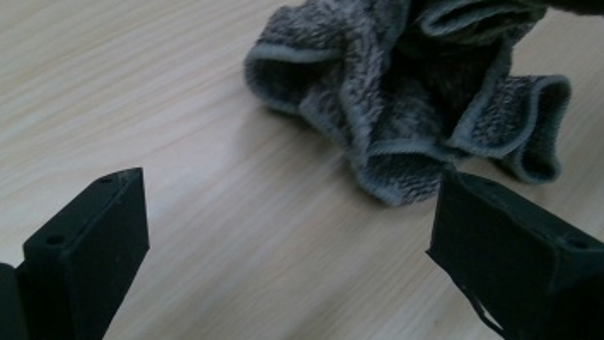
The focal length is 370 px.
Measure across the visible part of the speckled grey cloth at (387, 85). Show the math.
True span ≈ 12.4 cm
Edges: (249, 85), (569, 85)
Span in the image = 569 − 249 = 320 px
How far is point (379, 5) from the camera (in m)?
0.125
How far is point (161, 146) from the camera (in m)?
0.156
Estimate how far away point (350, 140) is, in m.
0.133
